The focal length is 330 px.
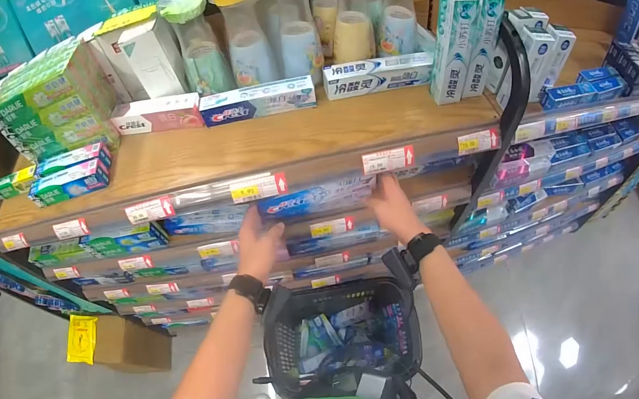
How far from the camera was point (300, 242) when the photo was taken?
0.808m

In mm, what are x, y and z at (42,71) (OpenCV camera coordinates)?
(-509, -244, 422)

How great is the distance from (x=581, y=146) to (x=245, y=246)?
1035 mm

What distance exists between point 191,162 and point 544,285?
1.683 metres

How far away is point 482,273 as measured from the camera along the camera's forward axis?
1.498 metres

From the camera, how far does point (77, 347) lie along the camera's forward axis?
1.009 m

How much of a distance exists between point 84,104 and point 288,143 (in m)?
0.392

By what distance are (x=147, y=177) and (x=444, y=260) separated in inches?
20.86

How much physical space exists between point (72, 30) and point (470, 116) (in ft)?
2.941

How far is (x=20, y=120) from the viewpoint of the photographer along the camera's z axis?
0.439 m

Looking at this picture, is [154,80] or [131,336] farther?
[131,336]

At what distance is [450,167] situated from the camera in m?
0.758

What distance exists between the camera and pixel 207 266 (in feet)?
2.793

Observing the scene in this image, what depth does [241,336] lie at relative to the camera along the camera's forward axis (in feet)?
1.409

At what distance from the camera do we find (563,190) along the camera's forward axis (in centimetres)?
103.3

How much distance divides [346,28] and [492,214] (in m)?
0.774

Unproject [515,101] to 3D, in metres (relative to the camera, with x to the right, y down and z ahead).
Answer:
(0.360, -0.171, 0.504)

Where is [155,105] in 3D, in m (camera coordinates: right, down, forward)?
(-0.317, -0.186, 0.572)

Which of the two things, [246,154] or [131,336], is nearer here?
[246,154]

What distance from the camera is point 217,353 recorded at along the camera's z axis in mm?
387
